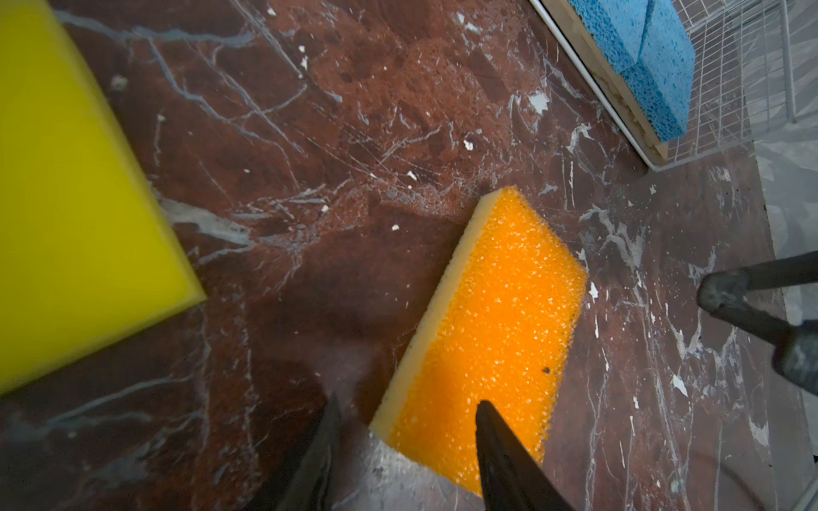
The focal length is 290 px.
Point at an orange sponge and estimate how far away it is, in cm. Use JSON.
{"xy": [490, 343], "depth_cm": 11.7}
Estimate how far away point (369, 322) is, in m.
0.115
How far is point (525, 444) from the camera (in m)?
0.118
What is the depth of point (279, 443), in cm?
9.4
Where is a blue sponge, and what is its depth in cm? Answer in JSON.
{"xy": [612, 18], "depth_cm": 20.1}
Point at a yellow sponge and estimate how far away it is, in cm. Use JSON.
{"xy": [95, 268], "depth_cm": 6.1}
